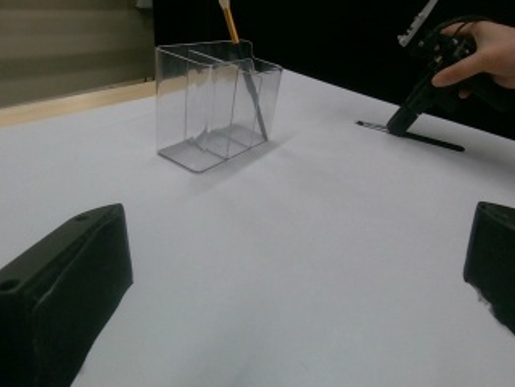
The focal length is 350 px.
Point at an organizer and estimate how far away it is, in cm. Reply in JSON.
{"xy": [216, 84], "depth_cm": 28.7}
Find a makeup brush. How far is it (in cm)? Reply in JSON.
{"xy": [248, 86], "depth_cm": 32.7}
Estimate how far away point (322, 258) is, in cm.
25.7
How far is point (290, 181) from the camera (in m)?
0.344
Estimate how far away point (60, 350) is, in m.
0.065
